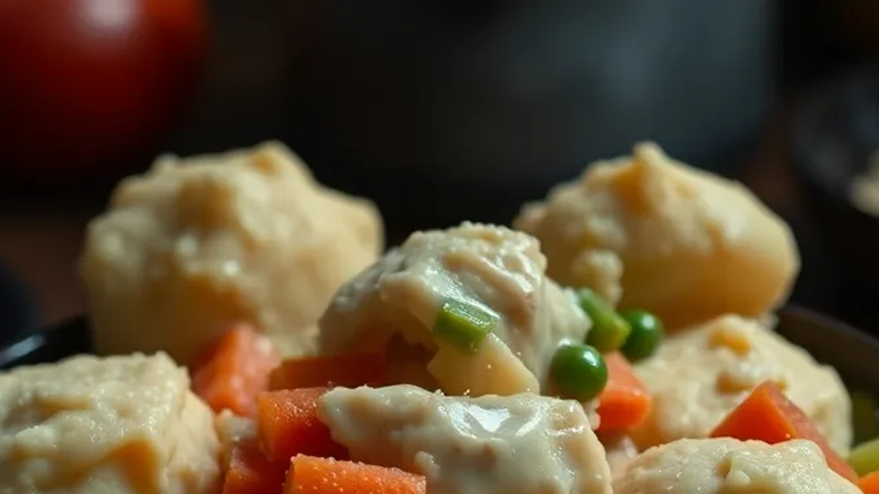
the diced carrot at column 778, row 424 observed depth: 42.9 cm.
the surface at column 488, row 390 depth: 41.9 cm.
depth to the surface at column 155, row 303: 47.2 cm.
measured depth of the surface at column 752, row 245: 46.7 cm.
